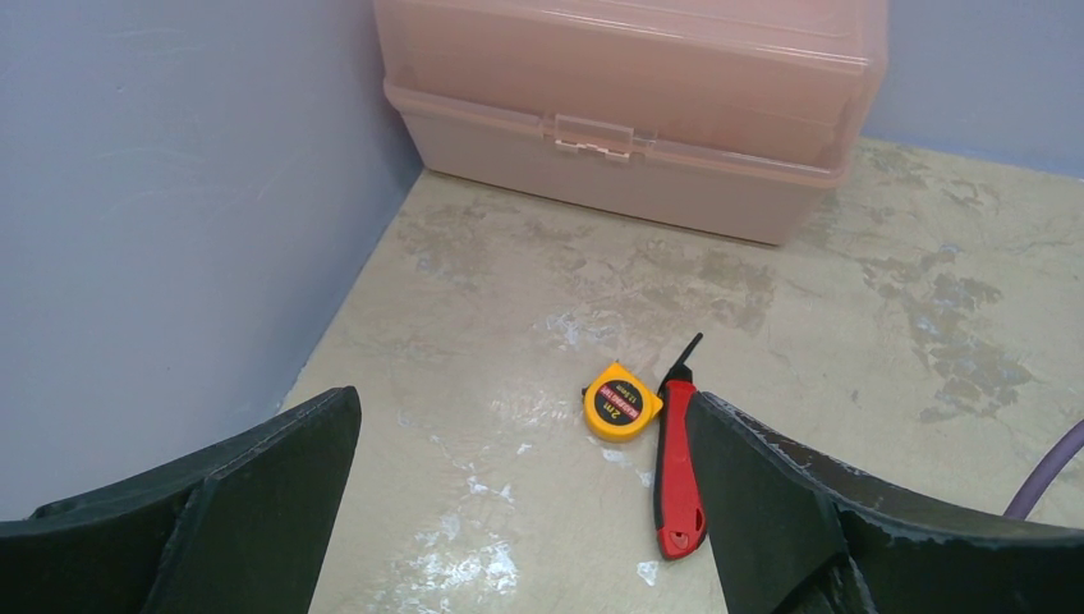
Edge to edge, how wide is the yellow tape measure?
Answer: 55 mm
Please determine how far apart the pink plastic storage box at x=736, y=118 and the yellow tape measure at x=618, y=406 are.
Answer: 251 mm
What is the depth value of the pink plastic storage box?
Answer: 437 mm
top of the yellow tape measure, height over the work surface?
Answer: 23 mm
